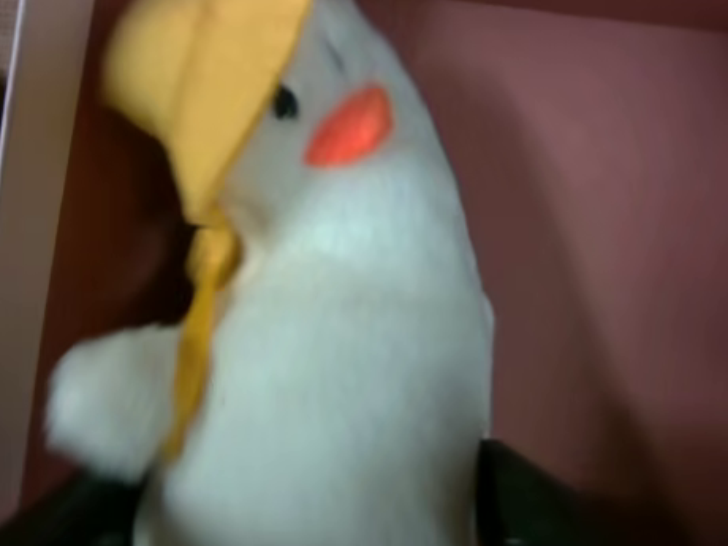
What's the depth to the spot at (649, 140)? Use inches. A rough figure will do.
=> Depth: 6 inches.
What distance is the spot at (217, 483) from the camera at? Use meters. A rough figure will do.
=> Its depth is about 0.07 meters.
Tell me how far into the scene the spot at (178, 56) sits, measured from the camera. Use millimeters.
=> Its depth is about 81 millimeters.
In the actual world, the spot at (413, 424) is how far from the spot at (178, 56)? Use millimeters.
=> My estimate is 70 millimeters.
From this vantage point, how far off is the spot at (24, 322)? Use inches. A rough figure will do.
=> That's 3 inches.
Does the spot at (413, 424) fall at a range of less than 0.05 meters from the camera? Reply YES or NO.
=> NO.
